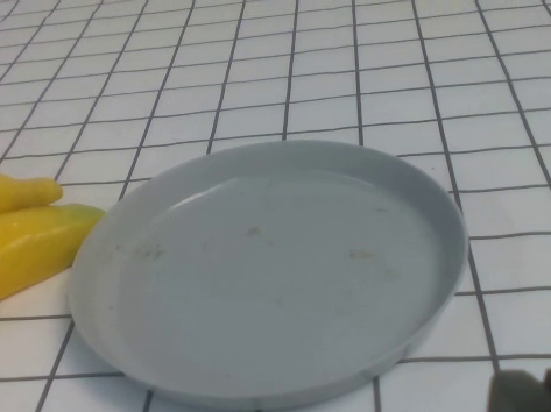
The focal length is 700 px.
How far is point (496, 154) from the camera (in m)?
0.395
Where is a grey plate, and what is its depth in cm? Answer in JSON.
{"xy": [266, 276], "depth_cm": 34.0}
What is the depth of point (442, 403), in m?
0.275
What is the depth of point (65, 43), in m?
0.581
